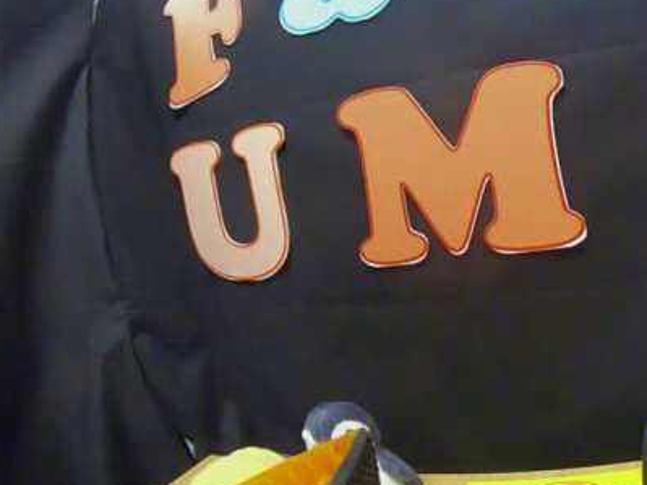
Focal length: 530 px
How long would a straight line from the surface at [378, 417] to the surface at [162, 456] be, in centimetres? approximately 60.8 cm
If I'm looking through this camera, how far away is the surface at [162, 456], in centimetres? approximately 116.7 cm
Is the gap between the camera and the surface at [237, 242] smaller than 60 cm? no
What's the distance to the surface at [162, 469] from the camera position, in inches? approximately 45.5 in
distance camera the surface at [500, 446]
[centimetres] approximately 80.5 cm
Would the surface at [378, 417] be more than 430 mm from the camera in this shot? yes
